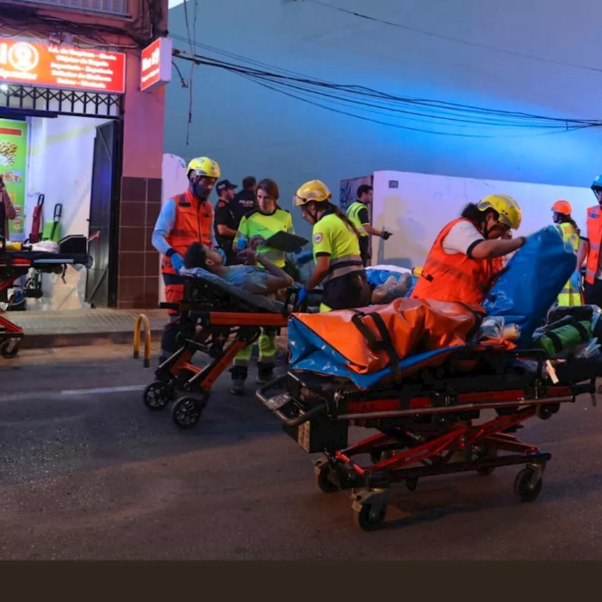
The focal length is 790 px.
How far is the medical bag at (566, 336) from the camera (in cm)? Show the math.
Endpoints: (536, 345), (591, 332)
Actual size ≈ 32.4 cm
Size in the image = √((591 - 536)² + (345 - 332)²) = 57 px
Distance = focal length · actual size / size in the image = 790 · 32.4 / 57 = 449.1 cm
